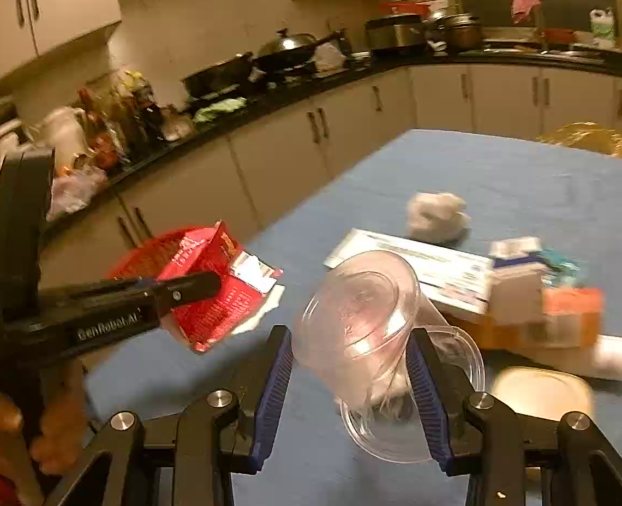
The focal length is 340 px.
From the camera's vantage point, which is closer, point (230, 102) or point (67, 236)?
point (67, 236)

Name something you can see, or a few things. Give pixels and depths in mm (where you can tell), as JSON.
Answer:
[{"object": "orange box", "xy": [571, 314], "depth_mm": 149}, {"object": "clear plastic cup", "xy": [358, 314]}]

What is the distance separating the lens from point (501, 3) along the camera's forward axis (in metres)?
1.353

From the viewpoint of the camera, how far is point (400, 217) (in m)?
0.380

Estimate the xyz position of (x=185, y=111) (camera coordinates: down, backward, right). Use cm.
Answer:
(-56.7, -120.5, -52.3)

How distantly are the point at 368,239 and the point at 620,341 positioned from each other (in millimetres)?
201

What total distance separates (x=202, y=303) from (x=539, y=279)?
0.659 feet

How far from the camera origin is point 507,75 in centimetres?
119.0

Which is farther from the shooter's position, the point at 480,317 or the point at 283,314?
the point at 283,314

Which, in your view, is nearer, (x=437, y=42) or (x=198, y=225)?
(x=198, y=225)

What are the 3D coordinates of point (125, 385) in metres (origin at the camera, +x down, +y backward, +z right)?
(0.125, -0.268, -0.181)

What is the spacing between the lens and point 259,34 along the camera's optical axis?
146.6 centimetres

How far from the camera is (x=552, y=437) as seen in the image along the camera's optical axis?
5.9 cm

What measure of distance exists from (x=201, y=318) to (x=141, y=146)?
0.897 meters

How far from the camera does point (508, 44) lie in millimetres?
1414

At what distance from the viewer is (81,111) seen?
84.8 cm

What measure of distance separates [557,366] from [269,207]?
1.097 metres

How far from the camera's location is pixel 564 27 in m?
1.170
